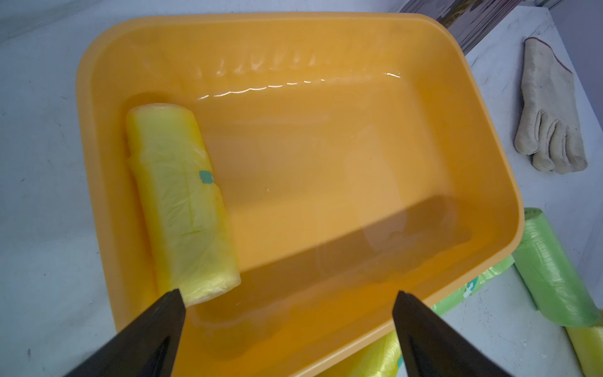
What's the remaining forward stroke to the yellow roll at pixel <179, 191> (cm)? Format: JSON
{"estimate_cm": 6.9}
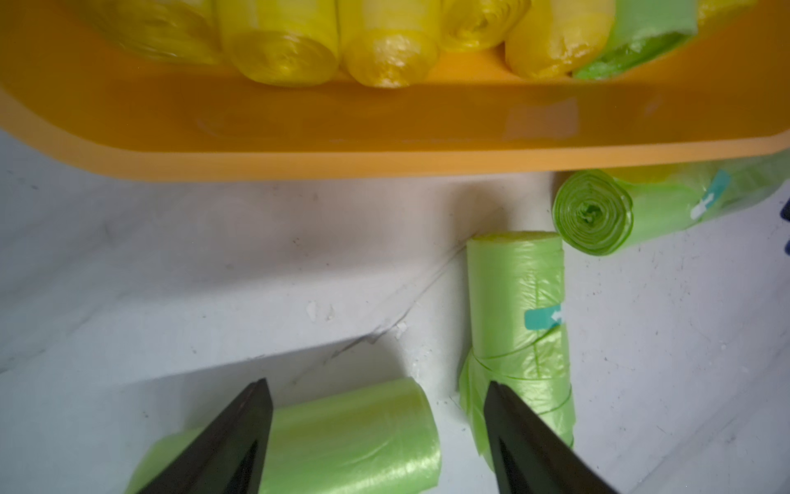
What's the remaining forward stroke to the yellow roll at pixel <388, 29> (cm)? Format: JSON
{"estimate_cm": 7.4}
